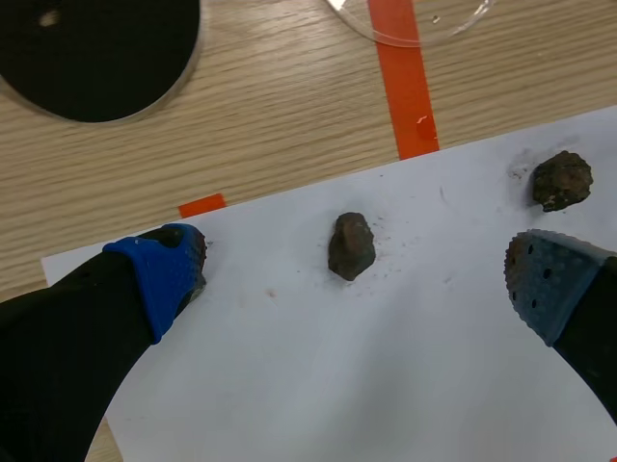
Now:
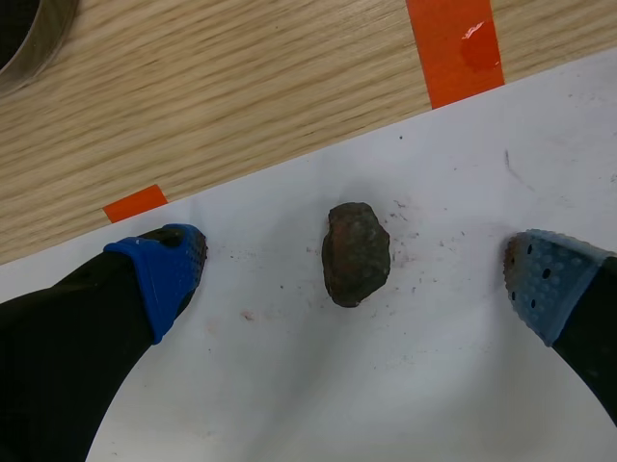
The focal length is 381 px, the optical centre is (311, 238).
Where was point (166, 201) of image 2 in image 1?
[225, 205]
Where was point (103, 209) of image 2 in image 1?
[178, 208]
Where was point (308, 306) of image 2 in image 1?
[315, 286]
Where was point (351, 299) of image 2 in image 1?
[350, 274]
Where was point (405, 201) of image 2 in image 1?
[382, 216]
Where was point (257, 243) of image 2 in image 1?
[285, 238]
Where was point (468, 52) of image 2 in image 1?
[419, 130]
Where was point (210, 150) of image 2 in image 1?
[261, 173]
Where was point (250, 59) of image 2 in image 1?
[294, 120]
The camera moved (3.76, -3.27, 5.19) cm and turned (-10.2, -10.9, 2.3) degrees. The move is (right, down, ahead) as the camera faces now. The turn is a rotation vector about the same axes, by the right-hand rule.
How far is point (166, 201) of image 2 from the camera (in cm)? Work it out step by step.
Match in image 1: (225, 205)
Lens distortion: small
Without the rotation = (225, 205) rotated by (10.2, 10.9, -2.3) degrees = (295, 138)
Shift in x = 295 - 166 = 129 px
Pixels from centre = 295 - 311 = -16 px
Depth = (focal length * move right - pixels from centre * move ahead) / shift = (381 * 3.76 - (-16) * 5.19) / 129 = (1432.56 - (-83.04)) / 129 = 1515.6 / 129 = 11.7 cm
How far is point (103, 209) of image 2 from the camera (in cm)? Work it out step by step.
Match in image 1: (178, 208)
Lens distortion: small
Without the rotation = (178, 208) rotated by (10.2, 10.9, -2.3) degrees = (250, 145)
Shift in x = 250 - 103 = 147 px
Pixels from centre = 250 - 311 = -61 px
Depth = (focal length * move right - pixels from centre * move ahead) / shift = (381 * 3.76 - (-61) * 5.19) / 147 = (1432.56 - (-316.59)) / 147 = 1749.15 / 147 = 11.9 cm
